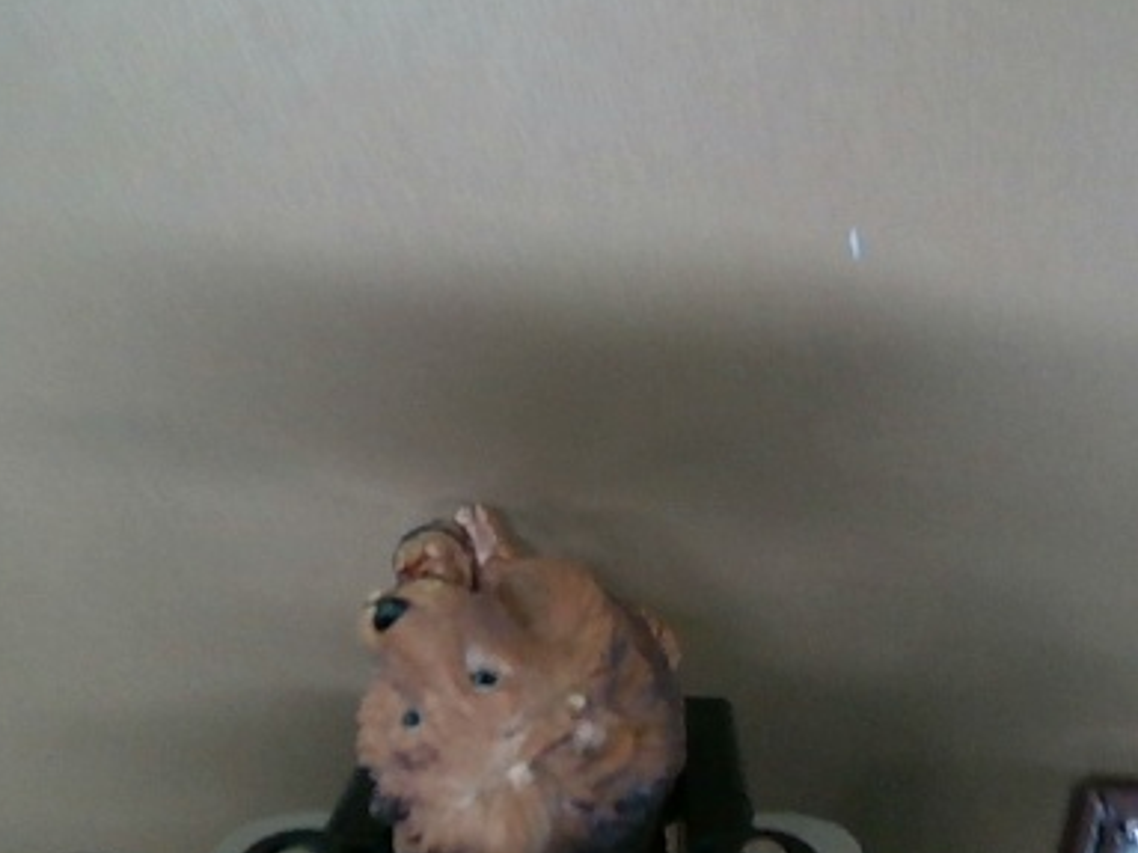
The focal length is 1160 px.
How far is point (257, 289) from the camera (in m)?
0.18
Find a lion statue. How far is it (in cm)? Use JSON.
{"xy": [515, 714], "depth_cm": 11.5}
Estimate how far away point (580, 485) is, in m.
0.18
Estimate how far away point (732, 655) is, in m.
0.19
